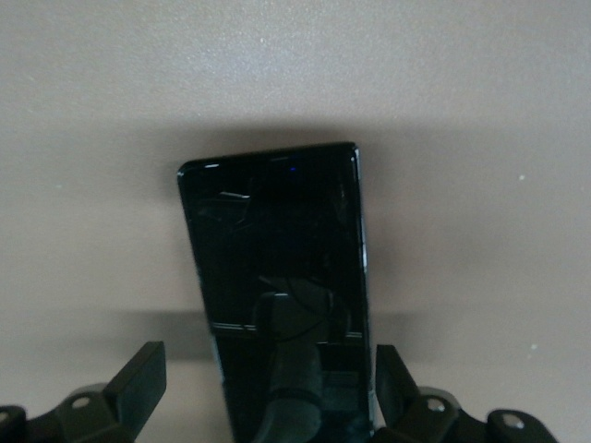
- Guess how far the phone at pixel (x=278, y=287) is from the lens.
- 145 millimeters
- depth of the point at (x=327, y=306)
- 146 millimeters
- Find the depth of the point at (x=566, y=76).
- 136 millimeters
